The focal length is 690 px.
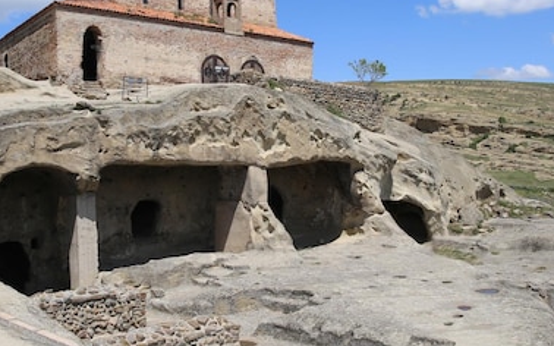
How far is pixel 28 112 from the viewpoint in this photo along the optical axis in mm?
12811

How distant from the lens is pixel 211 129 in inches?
613

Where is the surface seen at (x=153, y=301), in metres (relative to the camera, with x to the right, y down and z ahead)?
(-2.21, 2.28, 12.19)

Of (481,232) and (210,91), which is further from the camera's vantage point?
(481,232)

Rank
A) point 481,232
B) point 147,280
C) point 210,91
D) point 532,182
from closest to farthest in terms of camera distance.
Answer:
1. point 147,280
2. point 210,91
3. point 481,232
4. point 532,182

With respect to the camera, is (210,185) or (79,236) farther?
(210,185)

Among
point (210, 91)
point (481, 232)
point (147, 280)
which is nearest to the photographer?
point (147, 280)

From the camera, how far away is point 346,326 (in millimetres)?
9482

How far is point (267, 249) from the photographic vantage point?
1574cm

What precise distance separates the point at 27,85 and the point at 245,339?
9.57 m

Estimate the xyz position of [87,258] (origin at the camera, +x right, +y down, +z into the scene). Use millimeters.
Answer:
(-3793, 1715, 13575)

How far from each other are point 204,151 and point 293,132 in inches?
102

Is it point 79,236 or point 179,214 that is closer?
point 79,236

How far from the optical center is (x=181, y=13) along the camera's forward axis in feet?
90.4

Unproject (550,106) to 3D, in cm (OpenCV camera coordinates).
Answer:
(2150, -530, 5622)

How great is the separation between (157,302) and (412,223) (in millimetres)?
11211

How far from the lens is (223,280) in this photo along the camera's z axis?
13027mm

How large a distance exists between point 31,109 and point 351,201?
28.5ft

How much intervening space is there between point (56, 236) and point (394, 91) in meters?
46.5

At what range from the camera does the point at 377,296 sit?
11369 millimetres

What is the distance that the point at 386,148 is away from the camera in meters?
19.5

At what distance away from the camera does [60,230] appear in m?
14.3

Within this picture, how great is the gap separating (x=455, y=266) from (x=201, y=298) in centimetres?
529
